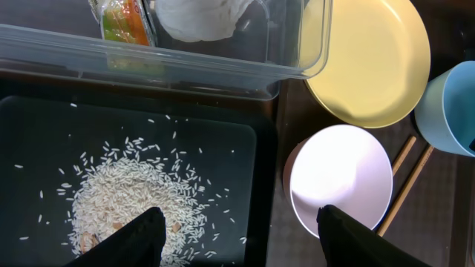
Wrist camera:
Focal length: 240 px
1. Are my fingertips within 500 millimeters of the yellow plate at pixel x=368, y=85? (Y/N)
Y
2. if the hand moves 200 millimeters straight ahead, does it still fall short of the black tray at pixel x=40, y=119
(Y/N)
N
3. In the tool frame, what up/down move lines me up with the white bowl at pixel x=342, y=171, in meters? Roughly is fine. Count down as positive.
0.10
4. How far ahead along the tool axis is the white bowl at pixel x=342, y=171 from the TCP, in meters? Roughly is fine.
0.17
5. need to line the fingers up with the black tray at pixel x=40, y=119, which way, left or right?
left
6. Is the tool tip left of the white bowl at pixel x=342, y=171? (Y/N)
Y
